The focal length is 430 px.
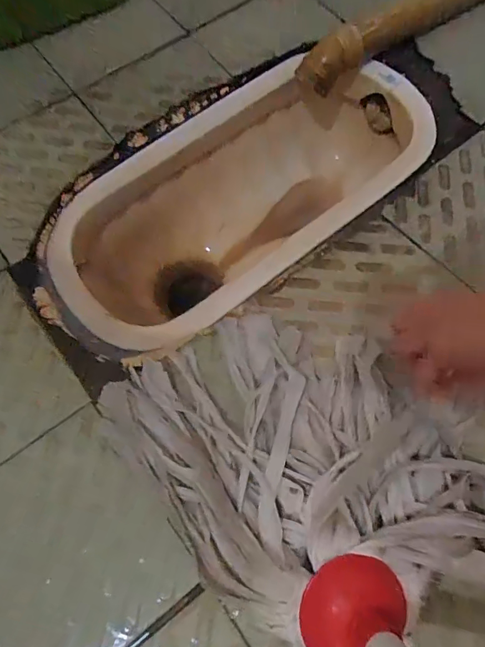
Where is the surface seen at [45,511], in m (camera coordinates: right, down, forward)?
(-0.179, 0.171, 0.393)

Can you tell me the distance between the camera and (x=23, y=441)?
420mm

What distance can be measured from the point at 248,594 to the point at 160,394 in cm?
18.4

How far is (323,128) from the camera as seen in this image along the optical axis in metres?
0.678

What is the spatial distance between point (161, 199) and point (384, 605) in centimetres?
55.0

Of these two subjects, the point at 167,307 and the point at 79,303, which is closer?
the point at 79,303

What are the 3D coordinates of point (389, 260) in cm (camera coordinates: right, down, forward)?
(16.7, -7.2, 49.2)

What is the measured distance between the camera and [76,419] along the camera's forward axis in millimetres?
424

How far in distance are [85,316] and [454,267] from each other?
1.386ft

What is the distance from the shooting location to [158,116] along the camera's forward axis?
0.584m

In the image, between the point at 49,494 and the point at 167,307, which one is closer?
the point at 49,494

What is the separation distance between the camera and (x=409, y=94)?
0.580 metres

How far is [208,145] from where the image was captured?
625 millimetres

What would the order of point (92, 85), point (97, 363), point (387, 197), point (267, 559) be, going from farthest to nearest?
point (92, 85), point (387, 197), point (97, 363), point (267, 559)

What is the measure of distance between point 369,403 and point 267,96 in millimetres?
475

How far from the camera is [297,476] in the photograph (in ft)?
1.197

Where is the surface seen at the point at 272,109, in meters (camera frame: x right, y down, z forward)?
(0.045, -0.323, 0.652)

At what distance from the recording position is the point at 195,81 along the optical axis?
0.605 metres

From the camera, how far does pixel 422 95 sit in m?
0.580

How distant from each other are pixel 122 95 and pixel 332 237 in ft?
1.127

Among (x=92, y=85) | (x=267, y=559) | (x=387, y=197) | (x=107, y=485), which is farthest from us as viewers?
(x=92, y=85)

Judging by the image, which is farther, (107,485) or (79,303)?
(79,303)

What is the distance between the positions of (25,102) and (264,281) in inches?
16.44
